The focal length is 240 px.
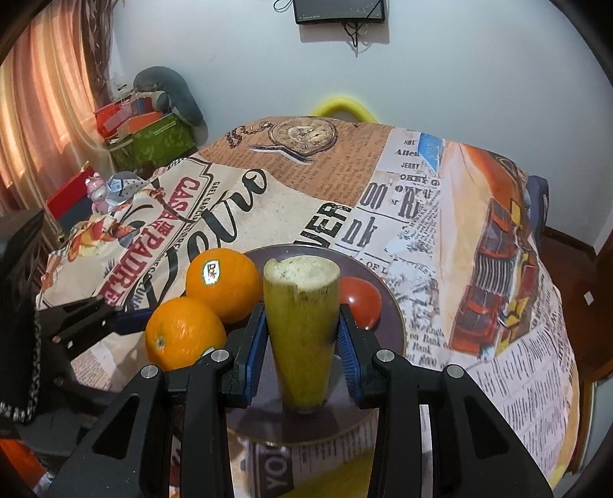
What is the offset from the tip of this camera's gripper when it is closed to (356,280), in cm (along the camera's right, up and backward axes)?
(4.3, 1.5, -5.1)

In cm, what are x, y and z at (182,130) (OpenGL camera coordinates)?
(-75.8, 79.5, -124.5)

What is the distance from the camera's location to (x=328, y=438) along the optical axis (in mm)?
116

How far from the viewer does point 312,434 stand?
0.120 meters

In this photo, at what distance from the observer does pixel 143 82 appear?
95.0 centimetres

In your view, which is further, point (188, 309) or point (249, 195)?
point (249, 195)

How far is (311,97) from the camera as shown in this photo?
100.2 cm

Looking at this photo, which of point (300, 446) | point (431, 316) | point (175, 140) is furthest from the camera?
point (175, 140)

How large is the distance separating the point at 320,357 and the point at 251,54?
135.3cm

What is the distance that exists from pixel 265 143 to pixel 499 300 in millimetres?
421

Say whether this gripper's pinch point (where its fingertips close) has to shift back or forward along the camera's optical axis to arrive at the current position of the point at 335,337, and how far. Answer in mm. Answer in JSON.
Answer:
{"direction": "back", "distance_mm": 19}

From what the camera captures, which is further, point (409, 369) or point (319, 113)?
point (319, 113)

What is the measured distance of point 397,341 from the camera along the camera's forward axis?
0.170 metres

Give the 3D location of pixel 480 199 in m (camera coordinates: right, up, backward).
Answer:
(0.250, 0.076, -0.252)

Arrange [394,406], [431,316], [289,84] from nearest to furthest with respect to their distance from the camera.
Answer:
[394,406]
[431,316]
[289,84]

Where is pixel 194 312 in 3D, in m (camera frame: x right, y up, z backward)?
(-0.067, -0.037, -0.137)

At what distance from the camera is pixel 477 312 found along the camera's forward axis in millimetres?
179

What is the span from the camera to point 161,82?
3.087 feet

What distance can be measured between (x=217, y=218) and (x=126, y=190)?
470mm

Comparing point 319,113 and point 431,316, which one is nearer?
point 431,316

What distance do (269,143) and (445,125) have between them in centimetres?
97.2

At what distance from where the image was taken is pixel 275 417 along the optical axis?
0.136 meters

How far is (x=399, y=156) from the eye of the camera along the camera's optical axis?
0.361m

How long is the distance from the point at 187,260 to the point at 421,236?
0.286 meters

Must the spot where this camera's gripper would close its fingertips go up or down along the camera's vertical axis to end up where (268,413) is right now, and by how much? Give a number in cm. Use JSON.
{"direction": "down", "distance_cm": 7.6}

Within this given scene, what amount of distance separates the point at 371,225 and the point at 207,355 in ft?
0.853

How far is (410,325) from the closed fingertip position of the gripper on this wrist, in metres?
0.117
